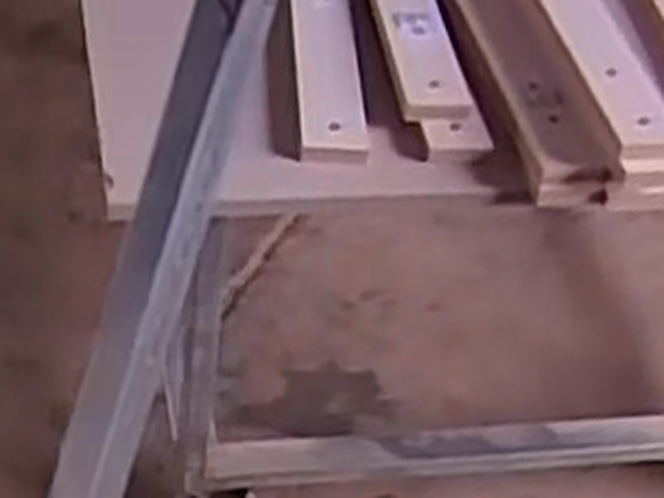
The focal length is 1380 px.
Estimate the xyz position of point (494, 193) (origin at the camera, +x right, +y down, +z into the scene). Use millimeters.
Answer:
(149, -51, 1291)

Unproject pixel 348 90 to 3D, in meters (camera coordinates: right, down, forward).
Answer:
(0.018, -0.177, 1.566)

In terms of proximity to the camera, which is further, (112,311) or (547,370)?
(547,370)

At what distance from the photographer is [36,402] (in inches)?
75.69

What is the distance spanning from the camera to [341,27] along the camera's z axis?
1.501 meters

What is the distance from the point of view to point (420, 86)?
4.321 ft

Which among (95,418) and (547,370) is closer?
(95,418)

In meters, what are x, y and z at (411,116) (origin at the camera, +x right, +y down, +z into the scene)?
(0.072, -0.121, 1.285)

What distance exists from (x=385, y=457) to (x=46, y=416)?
1.765 feet

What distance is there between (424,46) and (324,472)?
538 millimetres

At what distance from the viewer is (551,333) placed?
6.782 ft

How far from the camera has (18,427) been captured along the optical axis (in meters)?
1.875

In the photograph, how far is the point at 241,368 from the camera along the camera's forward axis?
2008mm

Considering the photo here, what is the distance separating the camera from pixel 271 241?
2.049 m

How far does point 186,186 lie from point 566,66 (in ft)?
2.040

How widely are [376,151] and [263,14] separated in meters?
0.504

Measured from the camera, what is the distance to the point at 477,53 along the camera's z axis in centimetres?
138.7

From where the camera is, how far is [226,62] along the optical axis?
0.765m

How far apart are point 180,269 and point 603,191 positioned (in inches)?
21.36

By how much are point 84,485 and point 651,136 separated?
2.017ft
